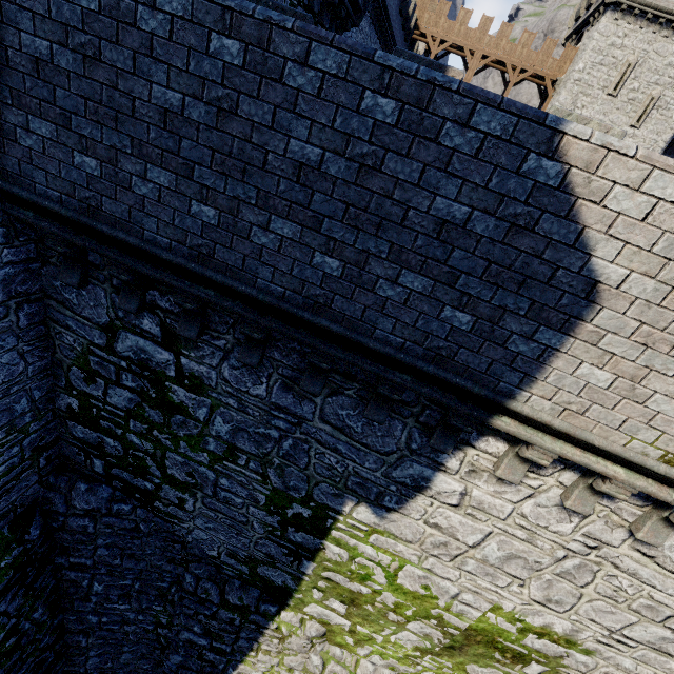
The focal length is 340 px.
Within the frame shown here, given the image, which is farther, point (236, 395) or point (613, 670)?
point (613, 670)

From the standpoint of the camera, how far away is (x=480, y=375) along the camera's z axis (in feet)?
12.4

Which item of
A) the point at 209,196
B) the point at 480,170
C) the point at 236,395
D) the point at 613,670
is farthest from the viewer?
the point at 613,670

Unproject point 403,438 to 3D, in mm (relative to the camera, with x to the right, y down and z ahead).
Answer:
(1000, 1520, 5039)

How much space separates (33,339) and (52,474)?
3.70m

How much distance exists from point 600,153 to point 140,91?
4285 millimetres

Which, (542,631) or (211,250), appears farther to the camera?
(542,631)

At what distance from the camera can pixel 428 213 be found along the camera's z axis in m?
3.22

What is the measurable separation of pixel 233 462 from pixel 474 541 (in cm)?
437

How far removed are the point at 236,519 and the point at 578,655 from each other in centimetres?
683

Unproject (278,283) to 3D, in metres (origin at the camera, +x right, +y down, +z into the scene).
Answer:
(-0.68, -0.62, 3.92)

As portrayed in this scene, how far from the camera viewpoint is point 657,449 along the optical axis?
12.0 feet

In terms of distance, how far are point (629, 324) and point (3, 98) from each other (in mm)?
7028

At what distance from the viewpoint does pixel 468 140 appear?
9.55 feet

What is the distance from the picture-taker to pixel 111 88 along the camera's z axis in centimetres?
345

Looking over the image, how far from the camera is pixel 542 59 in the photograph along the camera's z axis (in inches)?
1211

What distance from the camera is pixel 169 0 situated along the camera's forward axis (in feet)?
9.88

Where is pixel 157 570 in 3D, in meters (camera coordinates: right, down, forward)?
(-4.34, 5.64, 8.15)

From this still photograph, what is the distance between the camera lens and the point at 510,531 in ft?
17.4

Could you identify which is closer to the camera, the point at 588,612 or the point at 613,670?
the point at 588,612

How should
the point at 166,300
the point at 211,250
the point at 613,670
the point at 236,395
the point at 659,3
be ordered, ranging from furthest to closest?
1. the point at 659,3
2. the point at 613,670
3. the point at 236,395
4. the point at 166,300
5. the point at 211,250

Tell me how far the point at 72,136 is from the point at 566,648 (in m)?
10.9

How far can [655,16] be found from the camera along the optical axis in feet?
84.8
